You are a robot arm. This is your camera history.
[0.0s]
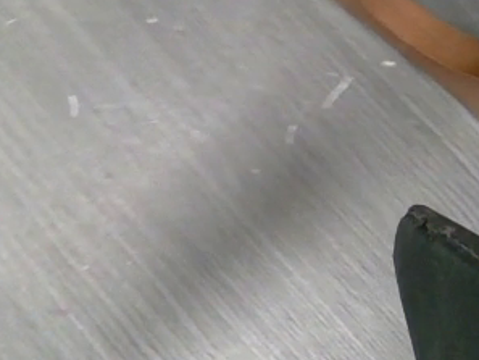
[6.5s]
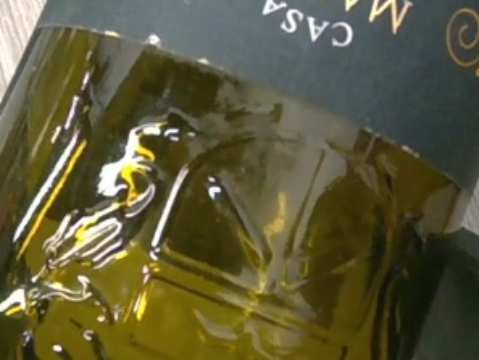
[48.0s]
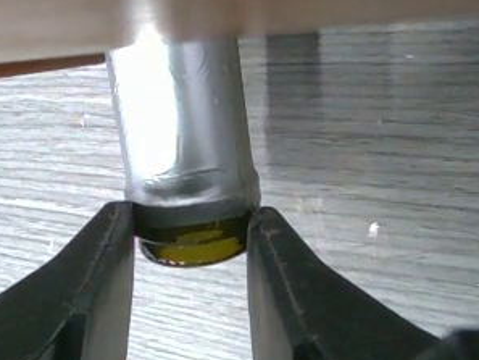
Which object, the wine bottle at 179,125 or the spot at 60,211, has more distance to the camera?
the spot at 60,211

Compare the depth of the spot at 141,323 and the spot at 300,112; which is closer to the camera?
the spot at 300,112

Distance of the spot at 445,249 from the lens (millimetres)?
approx. 160mm

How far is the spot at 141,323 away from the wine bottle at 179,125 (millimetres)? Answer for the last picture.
approx. 105mm

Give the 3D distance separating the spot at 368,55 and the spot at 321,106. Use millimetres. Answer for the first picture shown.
approx. 29mm

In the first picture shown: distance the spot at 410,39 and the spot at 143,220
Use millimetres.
approx. 134mm

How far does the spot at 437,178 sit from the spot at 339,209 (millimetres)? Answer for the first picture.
approx. 43mm

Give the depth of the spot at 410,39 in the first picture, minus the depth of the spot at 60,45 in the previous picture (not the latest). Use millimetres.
172mm

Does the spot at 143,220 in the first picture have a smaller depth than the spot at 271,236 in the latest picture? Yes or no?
no

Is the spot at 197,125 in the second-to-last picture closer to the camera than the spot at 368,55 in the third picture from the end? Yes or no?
yes

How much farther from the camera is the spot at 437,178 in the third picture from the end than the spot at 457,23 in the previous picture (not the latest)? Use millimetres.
199mm

